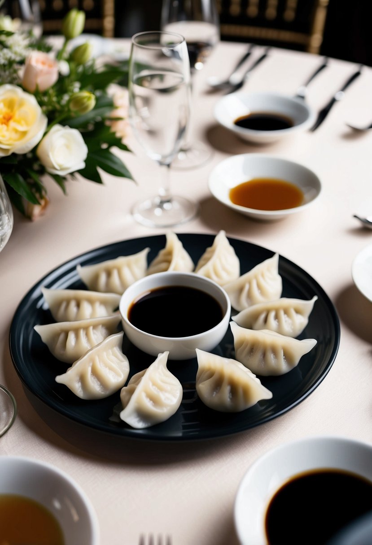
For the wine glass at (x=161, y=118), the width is 60 mm.
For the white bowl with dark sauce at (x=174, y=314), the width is 99 mm.
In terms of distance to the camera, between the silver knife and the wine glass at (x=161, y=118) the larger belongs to the silver knife.
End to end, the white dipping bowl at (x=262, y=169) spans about 128 mm.
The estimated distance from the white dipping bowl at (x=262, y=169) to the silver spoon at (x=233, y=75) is 298 mm.
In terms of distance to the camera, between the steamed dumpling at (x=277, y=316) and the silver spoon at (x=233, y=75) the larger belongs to the silver spoon.
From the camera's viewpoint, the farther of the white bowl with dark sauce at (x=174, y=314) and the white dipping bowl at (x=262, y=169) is the white dipping bowl.
